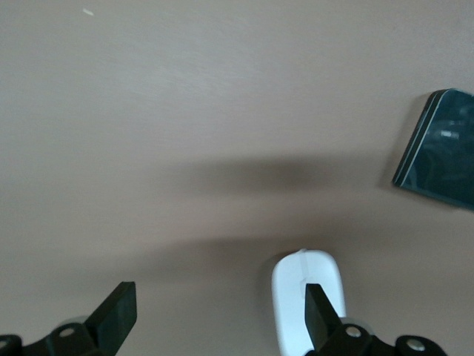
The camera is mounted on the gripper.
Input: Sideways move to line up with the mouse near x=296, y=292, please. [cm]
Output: Right: 6 centimetres.
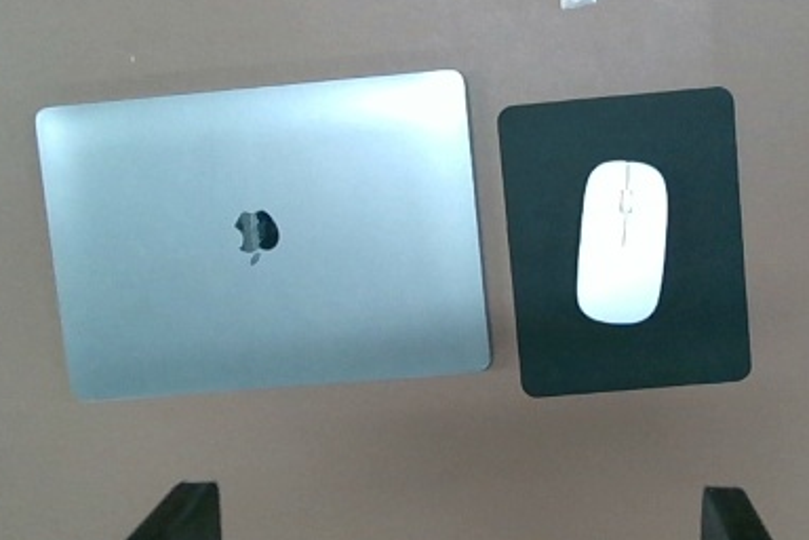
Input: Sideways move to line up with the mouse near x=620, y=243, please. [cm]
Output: Right: 8 centimetres.
